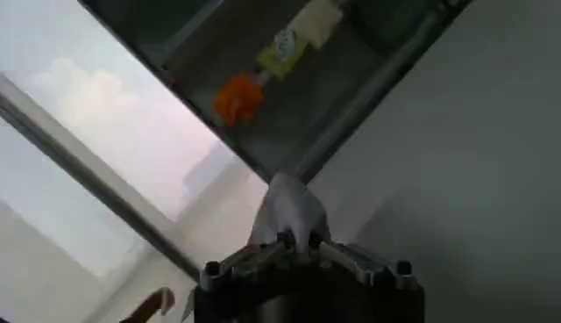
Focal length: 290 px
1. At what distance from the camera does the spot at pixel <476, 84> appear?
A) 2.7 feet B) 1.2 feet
B) 1.2 feet
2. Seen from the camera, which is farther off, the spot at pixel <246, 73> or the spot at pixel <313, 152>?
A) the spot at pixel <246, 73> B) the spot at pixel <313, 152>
A) the spot at pixel <246, 73>
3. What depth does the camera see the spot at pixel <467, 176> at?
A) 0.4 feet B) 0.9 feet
B) 0.9 feet
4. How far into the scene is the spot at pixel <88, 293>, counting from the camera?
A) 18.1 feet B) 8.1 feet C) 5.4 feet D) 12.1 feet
C) 5.4 feet
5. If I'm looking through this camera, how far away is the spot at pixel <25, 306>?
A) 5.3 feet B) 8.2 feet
A) 5.3 feet
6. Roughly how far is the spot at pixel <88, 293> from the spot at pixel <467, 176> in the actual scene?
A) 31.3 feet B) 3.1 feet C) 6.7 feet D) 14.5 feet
C) 6.7 feet
